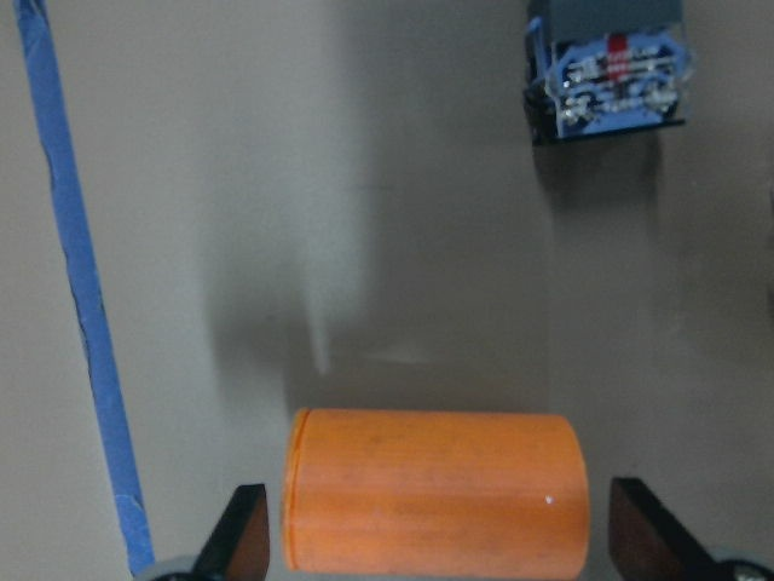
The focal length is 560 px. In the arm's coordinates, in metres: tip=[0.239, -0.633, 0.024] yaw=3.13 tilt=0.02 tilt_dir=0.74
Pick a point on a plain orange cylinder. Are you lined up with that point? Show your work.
Plain orange cylinder: pixel (434, 484)
Going straight down, the gripper lands at: (433, 493)
Gap right in the image ~ 0.000 m
Gap up in the image ~ 0.009 m
Image right, in the arm's axes = (cos(yaw), sin(yaw)) = (cos(3.13), sin(3.13)) = (-1.000, 0.012)
Image up, in the arm's axes = (-sin(yaw), cos(yaw)) = (-0.012, -1.000)
Move = gap right * image right + gap up * image up = 0.000 * (-1.000, 0.012) + 0.009 * (-0.012, -1.000) = (0.000, -0.009) m
Target = tip + move = (0.239, -0.633) + (0.000, -0.009) = (0.239, -0.642) m
Distance to move = sqrt(0.000**2 + (-0.009)**2) = 0.009 m
Lined up (within 0.02 m)? 0.009 < 0.02, so yes
